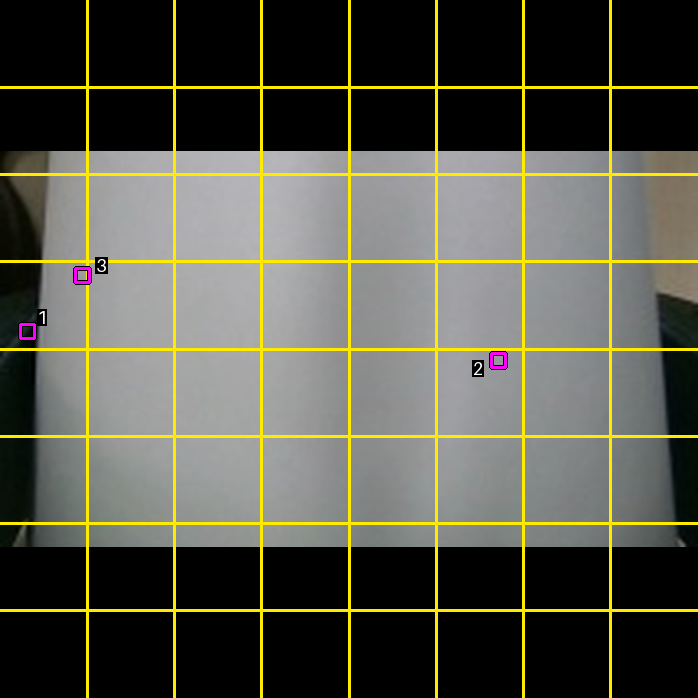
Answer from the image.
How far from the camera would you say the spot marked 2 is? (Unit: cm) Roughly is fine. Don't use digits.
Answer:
six centimetres
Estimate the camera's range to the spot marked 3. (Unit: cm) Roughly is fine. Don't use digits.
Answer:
six centimetres
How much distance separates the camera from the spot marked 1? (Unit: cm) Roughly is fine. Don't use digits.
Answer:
eight centimetres
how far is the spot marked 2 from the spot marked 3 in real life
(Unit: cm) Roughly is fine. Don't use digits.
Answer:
four centimetres
